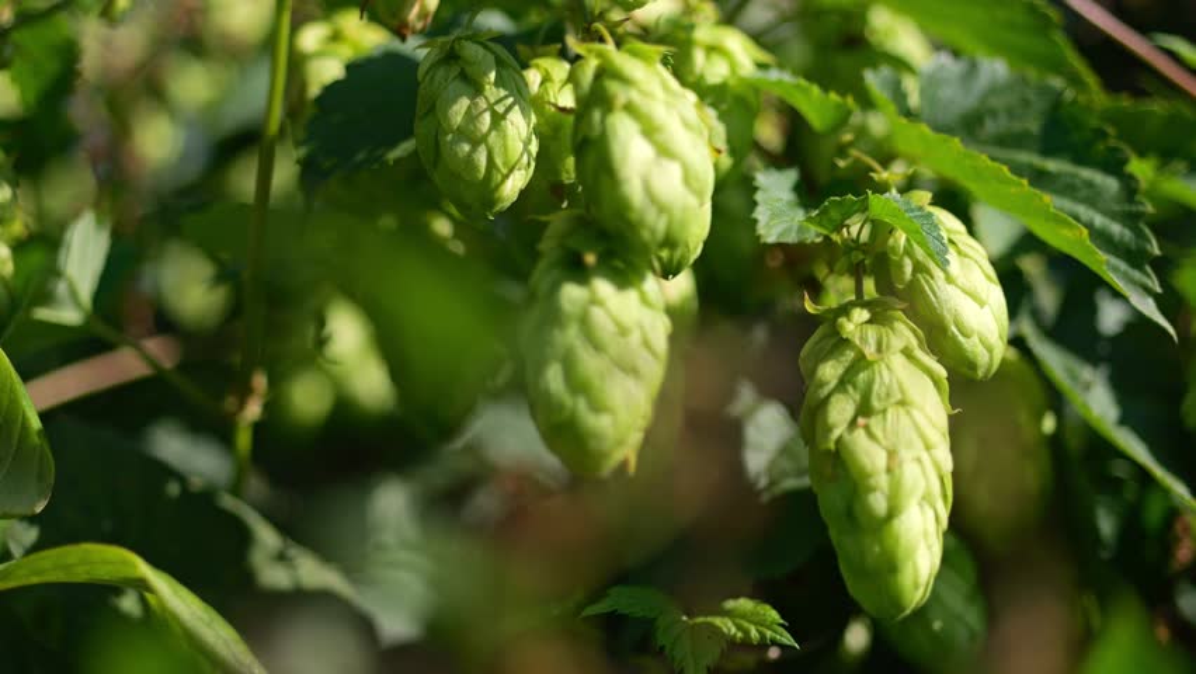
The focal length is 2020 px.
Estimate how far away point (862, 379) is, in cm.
28.5
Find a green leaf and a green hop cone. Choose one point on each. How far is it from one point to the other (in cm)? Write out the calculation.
Green leaf: at (1033, 164), depth ≈ 35.2 cm
Green hop cone: at (878, 452), depth ≈ 28.2 cm
Offset in the image plane ≈ 5.9 cm
Depth offset = 35.2 − 28.2 = 7.0 cm
Straight-line distance = √(offset in the image plane² + depth offset²) = √(5.9² + 7.0²) = 9.2 cm
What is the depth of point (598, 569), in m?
0.36
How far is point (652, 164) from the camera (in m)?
0.28
